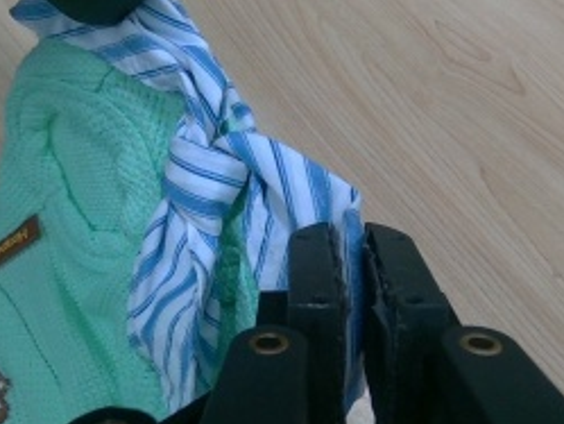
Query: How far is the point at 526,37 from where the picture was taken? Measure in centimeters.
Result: 25.9 cm
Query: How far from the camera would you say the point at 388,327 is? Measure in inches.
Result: 2.9 in
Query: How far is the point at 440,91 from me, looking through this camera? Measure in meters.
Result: 0.244 m
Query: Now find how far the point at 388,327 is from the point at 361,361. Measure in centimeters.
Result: 1.5 cm
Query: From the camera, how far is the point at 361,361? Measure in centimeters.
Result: 8.5 cm
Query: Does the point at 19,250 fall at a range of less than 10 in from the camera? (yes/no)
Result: yes
